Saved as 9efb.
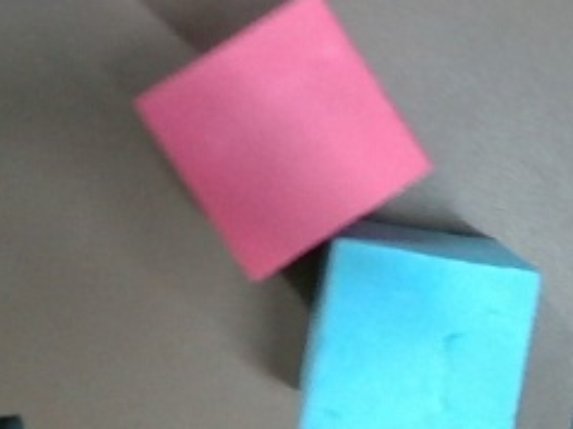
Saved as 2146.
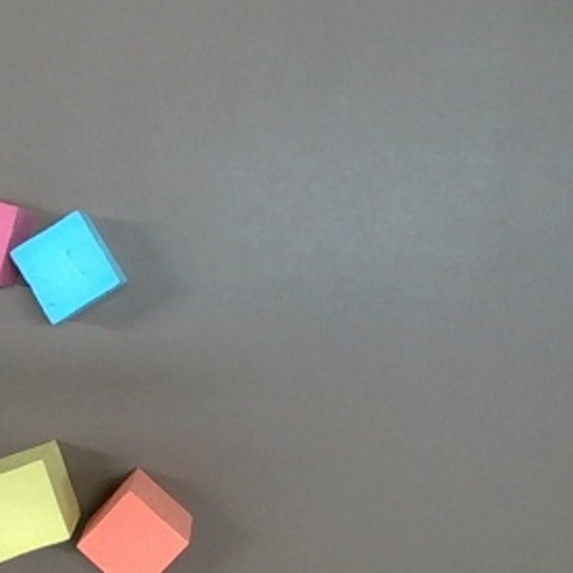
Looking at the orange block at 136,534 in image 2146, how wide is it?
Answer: Close to 76 millimetres.
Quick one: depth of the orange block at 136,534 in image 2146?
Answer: Close to 580 millimetres.
